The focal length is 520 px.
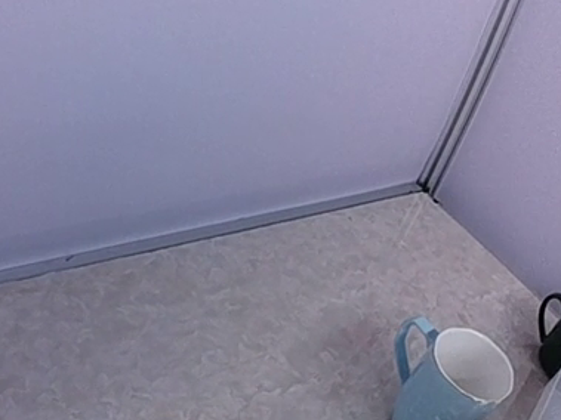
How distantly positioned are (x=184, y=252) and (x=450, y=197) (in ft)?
1.786

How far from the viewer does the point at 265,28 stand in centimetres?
53.1

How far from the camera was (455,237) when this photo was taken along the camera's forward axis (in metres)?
0.797

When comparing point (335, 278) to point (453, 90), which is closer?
point (335, 278)

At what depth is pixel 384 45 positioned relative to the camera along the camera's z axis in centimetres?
65.7

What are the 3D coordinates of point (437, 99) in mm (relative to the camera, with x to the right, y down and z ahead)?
(257, -179, 818)

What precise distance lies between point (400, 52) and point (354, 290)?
0.326m

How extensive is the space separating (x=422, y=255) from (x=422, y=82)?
0.258 meters

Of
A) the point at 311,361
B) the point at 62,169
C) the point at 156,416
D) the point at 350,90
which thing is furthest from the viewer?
the point at 350,90

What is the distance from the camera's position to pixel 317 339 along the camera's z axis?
1.784 ft

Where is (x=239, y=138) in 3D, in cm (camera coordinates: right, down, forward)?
(-4.8, -8.4, 60.7)

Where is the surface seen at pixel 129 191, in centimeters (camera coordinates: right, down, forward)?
(-16.4, -2.1, 55.6)

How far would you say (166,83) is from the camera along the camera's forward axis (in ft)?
1.642

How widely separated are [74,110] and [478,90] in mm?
653

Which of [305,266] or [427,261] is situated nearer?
[305,266]

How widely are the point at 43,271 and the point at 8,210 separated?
0.077m

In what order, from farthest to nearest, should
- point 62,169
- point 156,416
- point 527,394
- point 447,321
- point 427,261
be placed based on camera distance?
1. point 427,261
2. point 447,321
3. point 527,394
4. point 62,169
5. point 156,416

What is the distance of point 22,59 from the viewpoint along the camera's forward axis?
39.2cm

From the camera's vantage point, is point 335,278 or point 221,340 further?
point 335,278

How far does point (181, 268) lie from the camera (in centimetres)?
57.0

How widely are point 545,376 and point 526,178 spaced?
34.1 cm

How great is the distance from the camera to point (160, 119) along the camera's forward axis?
0.523 m

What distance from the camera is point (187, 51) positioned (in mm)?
491
